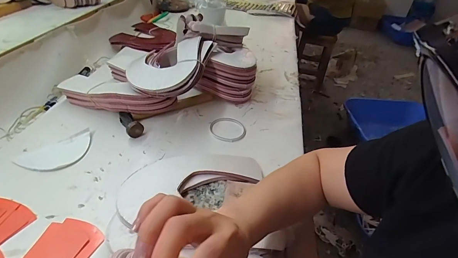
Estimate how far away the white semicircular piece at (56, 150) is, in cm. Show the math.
Edges: (13, 162), (90, 132)
True size: about 16.3 cm
Apparent size = sqrt((90 - 13)^2 + (162 - 132)^2) = 83 px
Focal length: about 280 px
Distance from the camera = focal length * true size / apparent size = 280 * 16.3 / 83 = 55.0 cm
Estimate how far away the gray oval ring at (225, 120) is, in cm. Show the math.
Edges: (209, 129), (246, 129)
True size: about 8.6 cm
Apparent size = 246 - 209 = 37 px
Distance from the camera = focal length * true size / apparent size = 280 * 8.6 / 37 = 65.1 cm
